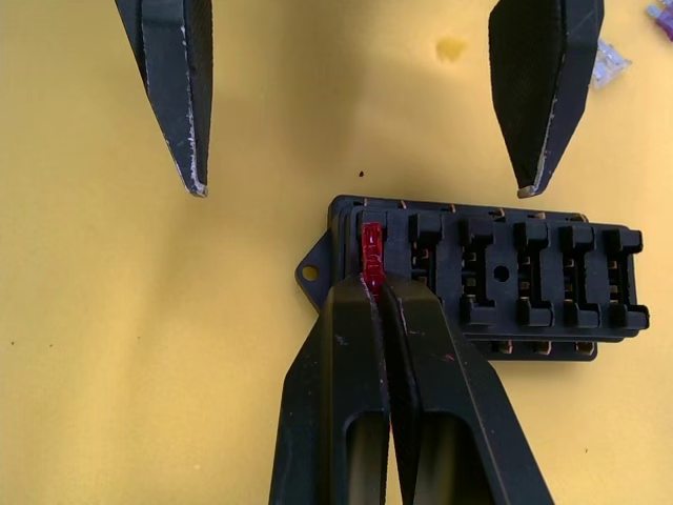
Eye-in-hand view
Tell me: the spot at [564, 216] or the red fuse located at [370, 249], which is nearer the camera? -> That would be the red fuse located at [370, 249].
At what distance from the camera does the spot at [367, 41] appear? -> It's about 0.149m away.
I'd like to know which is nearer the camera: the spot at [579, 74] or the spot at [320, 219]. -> The spot at [579, 74] is closer to the camera.
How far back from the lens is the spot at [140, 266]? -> The depth is 0.121m.
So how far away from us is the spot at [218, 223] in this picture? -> Estimated at 0.127m.
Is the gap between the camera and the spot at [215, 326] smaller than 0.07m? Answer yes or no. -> No.
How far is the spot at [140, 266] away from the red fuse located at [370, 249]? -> It comes to 0.067m.
